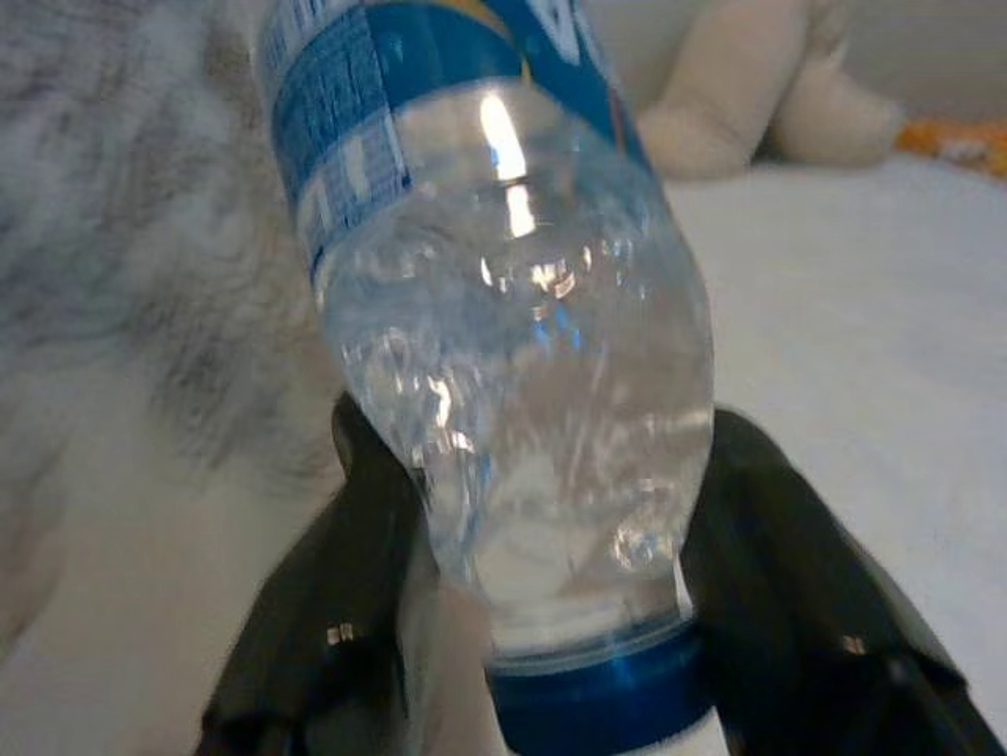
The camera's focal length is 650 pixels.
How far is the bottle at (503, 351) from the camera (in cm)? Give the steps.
True size ~ 5.0 cm
Edges: (365, 411), (696, 268)
Size in pixels = sqrt((696 - 365)**2 + (411 - 268)**2) = 361 px
Distance = focal length * true size / size in pixels = 650 * 5.0 / 361 = 9.0 cm
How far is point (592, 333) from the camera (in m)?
0.080
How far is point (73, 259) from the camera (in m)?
0.145
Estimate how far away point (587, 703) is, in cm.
7.4
